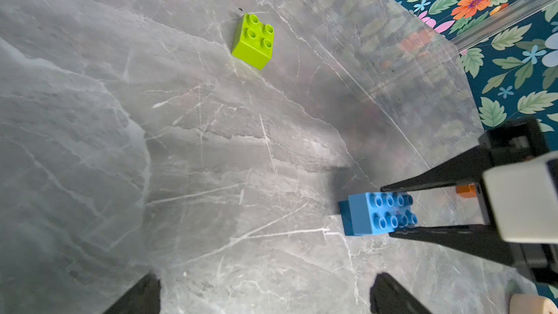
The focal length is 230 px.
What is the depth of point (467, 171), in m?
0.171
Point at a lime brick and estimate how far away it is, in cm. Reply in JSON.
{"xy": [253, 33], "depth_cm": 20.2}
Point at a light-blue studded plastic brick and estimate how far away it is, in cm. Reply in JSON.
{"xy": [374, 214], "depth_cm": 19.5}
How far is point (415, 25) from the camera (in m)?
0.507
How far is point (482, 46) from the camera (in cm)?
62.6
